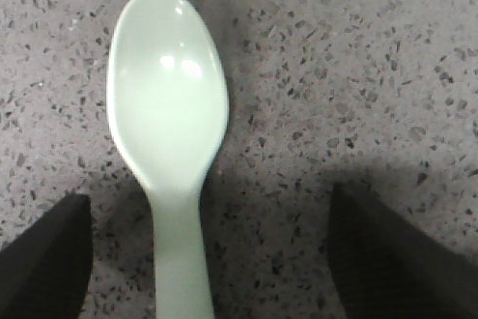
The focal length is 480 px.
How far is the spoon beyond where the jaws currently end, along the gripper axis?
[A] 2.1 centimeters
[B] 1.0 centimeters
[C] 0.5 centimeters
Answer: [A]
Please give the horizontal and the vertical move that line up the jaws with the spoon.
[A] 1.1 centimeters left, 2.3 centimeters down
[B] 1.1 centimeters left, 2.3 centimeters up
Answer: [B]
